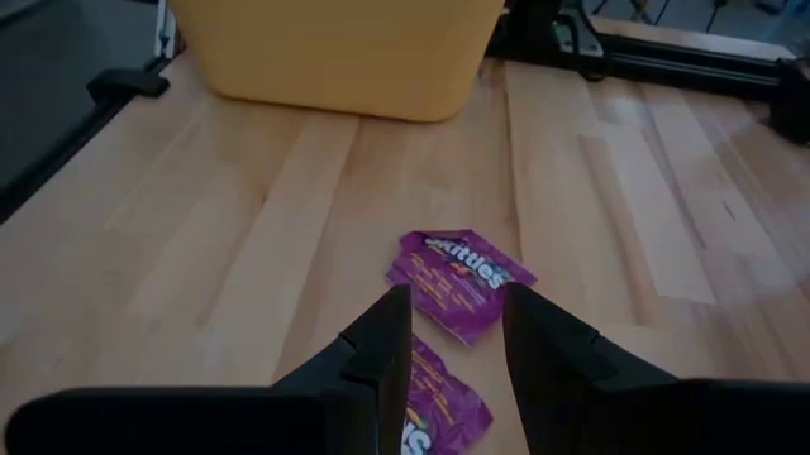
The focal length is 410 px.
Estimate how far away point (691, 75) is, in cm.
46.8
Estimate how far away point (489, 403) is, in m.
0.215
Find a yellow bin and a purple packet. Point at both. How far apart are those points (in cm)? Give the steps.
Yellow bin: pixel (377, 57), depth ≈ 31.3 cm
Purple packet: pixel (457, 269), depth ≈ 25.6 cm
Gap in the image plane ≈ 16.6 cm
Depth gap = 31.3 - 25.6 = 5.7 cm
Total distance = √(gap in the image plane² + depth gap²) = √(16.6² + 5.7²) = 17.6 cm
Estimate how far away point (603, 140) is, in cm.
38.7
